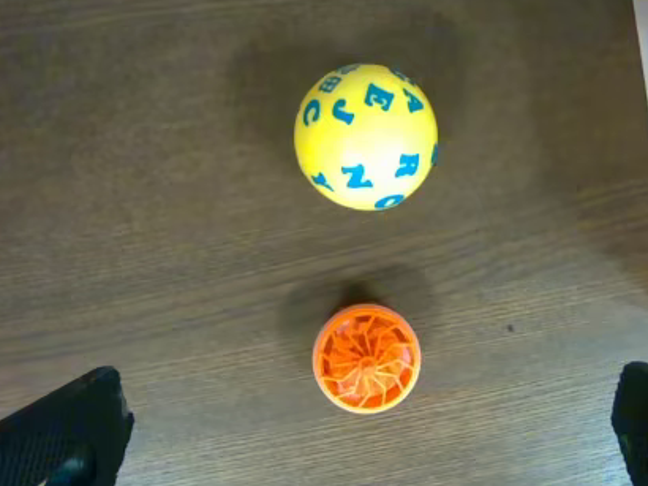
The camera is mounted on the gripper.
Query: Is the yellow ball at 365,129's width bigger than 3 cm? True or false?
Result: true
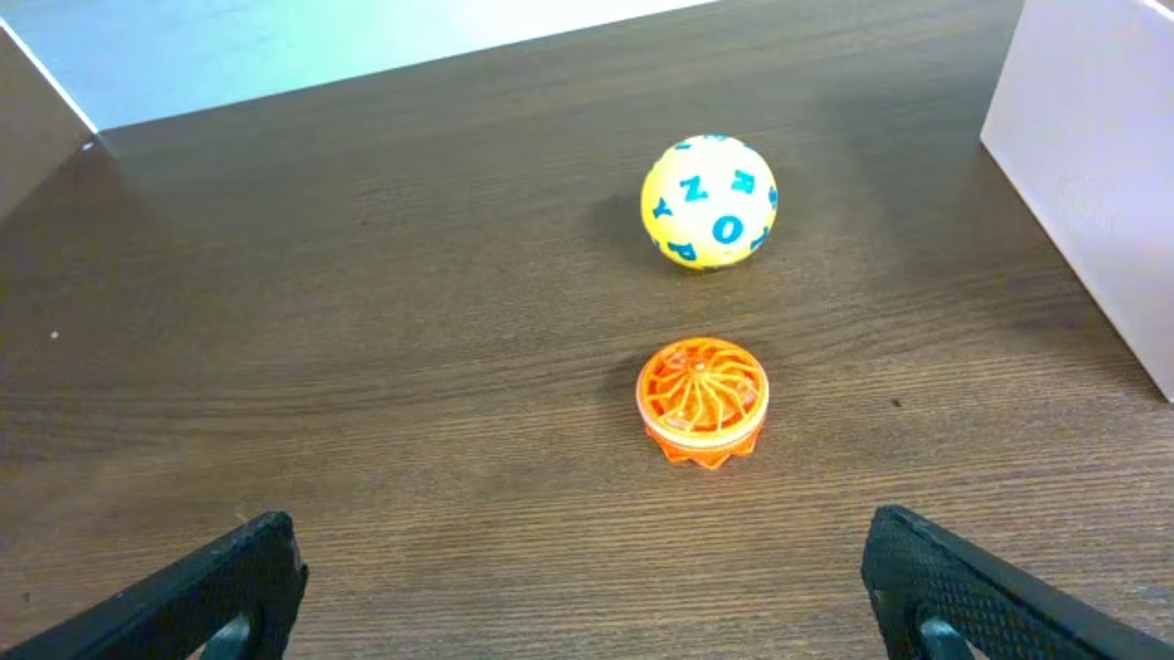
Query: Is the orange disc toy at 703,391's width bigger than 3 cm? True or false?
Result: true
